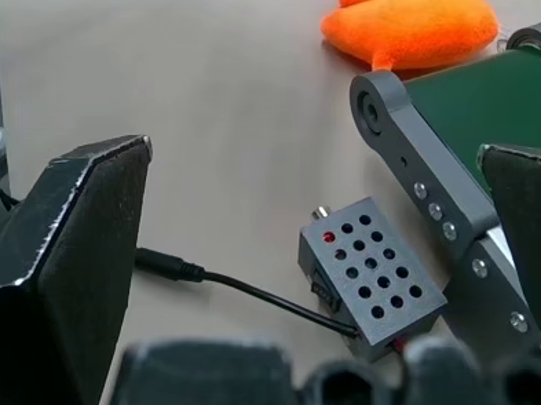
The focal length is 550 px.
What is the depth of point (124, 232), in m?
0.086
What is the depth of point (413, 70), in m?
0.328
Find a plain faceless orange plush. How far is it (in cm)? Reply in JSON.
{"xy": [413, 17], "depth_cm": 32.0}
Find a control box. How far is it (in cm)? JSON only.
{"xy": [376, 273], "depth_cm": 22.5}
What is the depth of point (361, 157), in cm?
29.7
